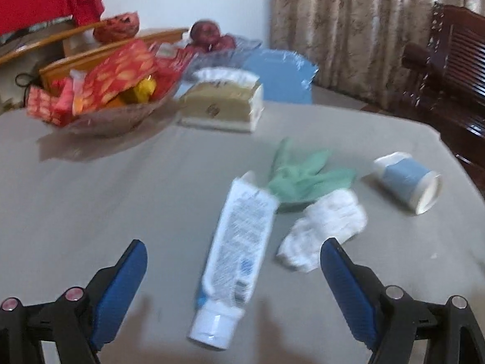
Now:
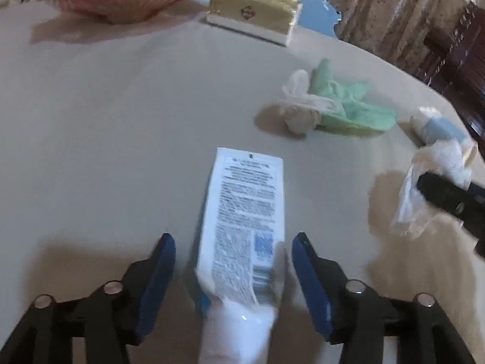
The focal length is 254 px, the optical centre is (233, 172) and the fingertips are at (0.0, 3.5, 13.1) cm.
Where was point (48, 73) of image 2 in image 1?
[60, 194]
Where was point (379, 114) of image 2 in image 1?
[333, 181]
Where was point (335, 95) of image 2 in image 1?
[287, 179]
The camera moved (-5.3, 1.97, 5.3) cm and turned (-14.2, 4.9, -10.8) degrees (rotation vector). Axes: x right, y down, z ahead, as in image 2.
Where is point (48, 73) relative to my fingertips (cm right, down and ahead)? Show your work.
In image 1: (60, 194)
Lens distortion: too large to triangulate
Depth ≈ 19.4 cm
Right of the camera ≈ -19.0 cm
Down from the camera ≈ -10.1 cm
From the fingertips = (right, down, depth) - fingertips = (-19.0, -10.1, 19.4) - (0.0, 3.5, 13.1) = (-19.0, -13.6, 6.3) cm
Would closing now pinch that exact spot? no
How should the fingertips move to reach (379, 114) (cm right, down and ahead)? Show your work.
In image 1: (333, 181)
Lens distortion: too large to triangulate
Depth ≈ 21.4 cm
Right of the camera ≈ 14.2 cm
Down from the camera ≈ -5.7 cm
From the fingertips = (right, down, depth) - fingertips = (14.2, -5.7, 21.4) - (0.0, 3.5, 13.1) = (14.2, -9.2, 8.3) cm
Would closing now pinch that exact spot? no
